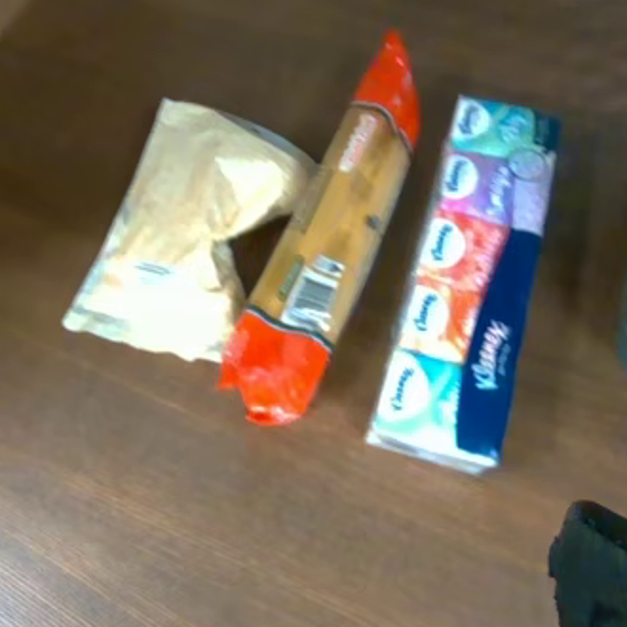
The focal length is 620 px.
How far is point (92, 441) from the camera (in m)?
0.44
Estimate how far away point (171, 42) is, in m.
0.60
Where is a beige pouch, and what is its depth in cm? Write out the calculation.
Location: (221, 171)
Opposite edges: (142, 348), (245, 121)
Apparent size = √((245 − 142)² + (348 − 121)²) = 249 px
True size ≈ 19.6 cm
Distance = focal length × true size / apparent size = 620 × 19.6 / 249 = 48.8 cm
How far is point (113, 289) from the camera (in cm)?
46.8
